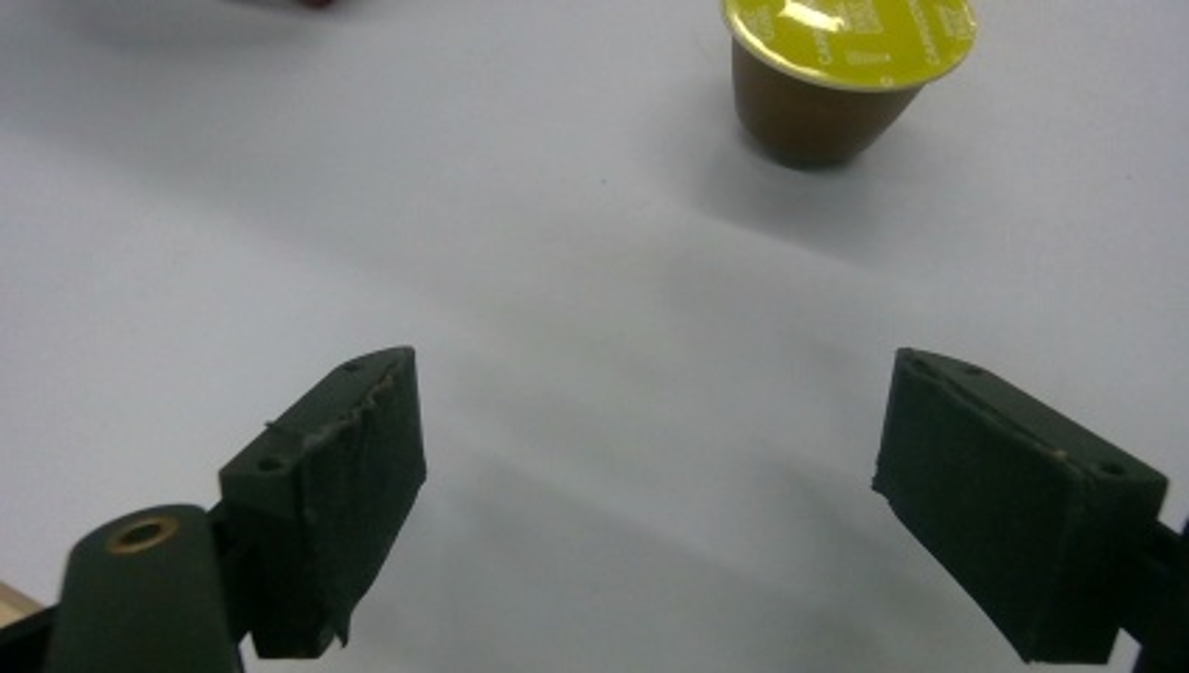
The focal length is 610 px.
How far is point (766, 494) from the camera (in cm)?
11.4
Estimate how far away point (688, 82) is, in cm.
17.0
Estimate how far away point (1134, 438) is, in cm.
12.1
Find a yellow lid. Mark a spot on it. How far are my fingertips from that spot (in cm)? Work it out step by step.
Where the fingertips would meet: at (641, 383), depth ≈ 11.2 cm
Yellow lid: at (856, 46), depth ≈ 12.3 cm
Forward = object depth − fingertip depth = 12.3 − 11.2 = 1.1 cm
Right of the fingertips ≈ 4.5 cm
Down from the fingertips ≈ -6.8 cm
Total distance = √(forward² + right² + down²) = √(1.1² + 4.5² + (-6.8)²) = 8.2 cm
